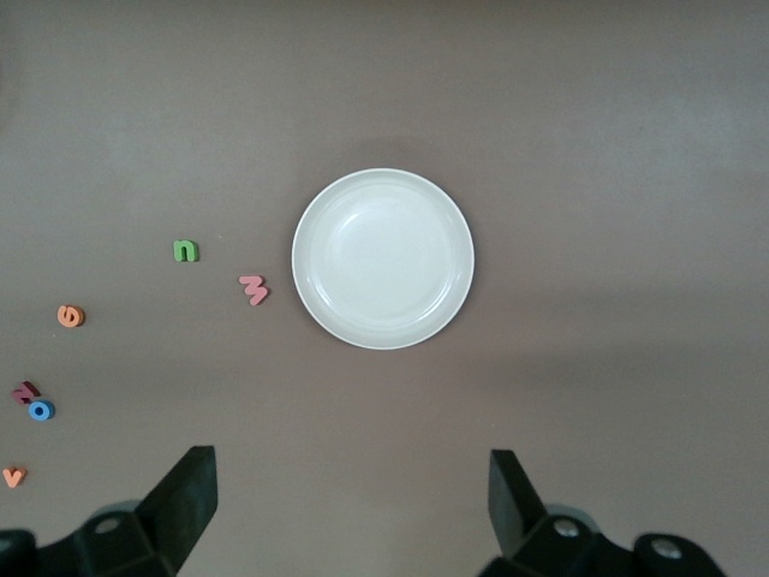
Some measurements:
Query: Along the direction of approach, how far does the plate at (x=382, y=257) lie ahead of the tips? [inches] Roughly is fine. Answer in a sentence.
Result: The forward distance from the fingertips along the gripper's pointing direction to the plate at (x=382, y=257) is 15 in.
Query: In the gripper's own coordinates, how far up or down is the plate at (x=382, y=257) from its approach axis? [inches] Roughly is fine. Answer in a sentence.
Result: The up/down offset of the plate at (x=382, y=257) from the tool axis, in the gripper frame, is 2 in up.
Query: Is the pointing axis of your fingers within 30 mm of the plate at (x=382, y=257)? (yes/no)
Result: No
